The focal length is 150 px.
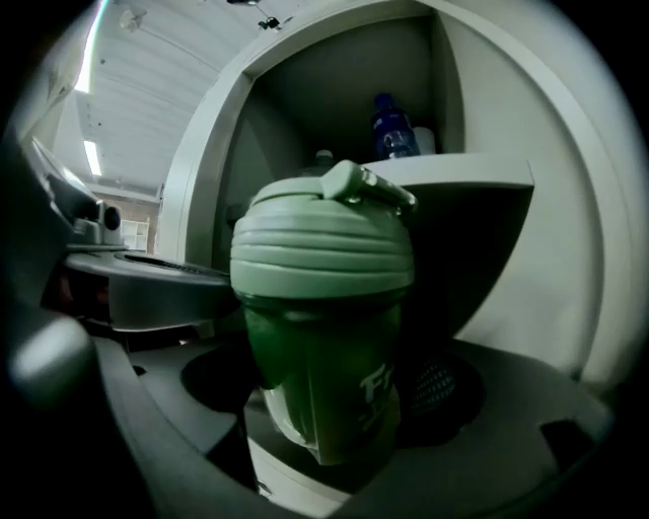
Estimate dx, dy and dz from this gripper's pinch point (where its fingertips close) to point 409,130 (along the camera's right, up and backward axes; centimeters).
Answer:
(12.4, 23.2, -5.5)

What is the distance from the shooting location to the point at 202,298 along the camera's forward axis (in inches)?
2.74

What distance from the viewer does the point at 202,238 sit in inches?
4.80

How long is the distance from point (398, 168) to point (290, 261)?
0.284 feet

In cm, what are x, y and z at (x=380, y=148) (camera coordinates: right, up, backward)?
(8.1, 16.2, -19.1)

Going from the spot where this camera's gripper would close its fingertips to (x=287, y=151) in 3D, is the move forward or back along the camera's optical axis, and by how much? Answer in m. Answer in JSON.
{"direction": "forward", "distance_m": 0.149}

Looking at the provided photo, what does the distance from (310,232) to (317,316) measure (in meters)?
0.035

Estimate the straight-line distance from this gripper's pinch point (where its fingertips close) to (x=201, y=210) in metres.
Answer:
0.150

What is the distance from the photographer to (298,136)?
0.277 meters

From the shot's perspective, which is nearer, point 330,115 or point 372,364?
point 372,364

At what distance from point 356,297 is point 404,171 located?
0.082 meters

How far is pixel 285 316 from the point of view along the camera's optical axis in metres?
0.063

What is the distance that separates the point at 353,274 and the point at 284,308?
0.033 meters

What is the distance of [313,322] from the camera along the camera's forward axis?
62 millimetres

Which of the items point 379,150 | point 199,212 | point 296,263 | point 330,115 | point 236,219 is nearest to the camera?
point 296,263

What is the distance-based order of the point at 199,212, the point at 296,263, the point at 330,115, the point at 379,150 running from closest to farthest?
1. the point at 296,263
2. the point at 199,212
3. the point at 379,150
4. the point at 330,115

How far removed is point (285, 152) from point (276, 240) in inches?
10.79

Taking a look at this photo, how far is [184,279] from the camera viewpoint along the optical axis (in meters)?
0.061

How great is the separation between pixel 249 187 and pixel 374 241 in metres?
0.208

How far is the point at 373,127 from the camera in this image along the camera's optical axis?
0.191m

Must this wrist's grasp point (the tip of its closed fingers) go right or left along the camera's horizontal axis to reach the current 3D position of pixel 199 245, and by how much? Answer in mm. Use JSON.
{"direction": "left", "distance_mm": 112}

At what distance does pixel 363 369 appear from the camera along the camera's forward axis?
0.229 ft

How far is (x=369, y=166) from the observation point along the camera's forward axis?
0.093 meters

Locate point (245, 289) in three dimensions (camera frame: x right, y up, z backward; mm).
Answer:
(-38, -15, -67)

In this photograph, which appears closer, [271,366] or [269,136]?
[271,366]

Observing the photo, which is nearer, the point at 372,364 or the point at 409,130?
the point at 372,364

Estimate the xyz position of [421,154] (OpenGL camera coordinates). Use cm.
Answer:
(17.0, 18.4, -21.6)
